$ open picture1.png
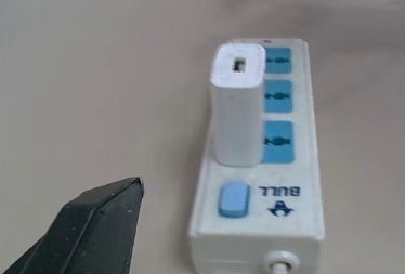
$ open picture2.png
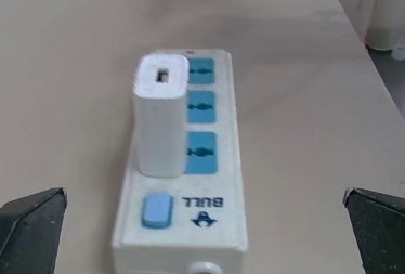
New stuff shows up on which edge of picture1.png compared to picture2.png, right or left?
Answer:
Left
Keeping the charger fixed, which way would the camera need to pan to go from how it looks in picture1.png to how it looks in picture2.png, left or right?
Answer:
Right
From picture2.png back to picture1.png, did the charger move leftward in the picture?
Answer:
No
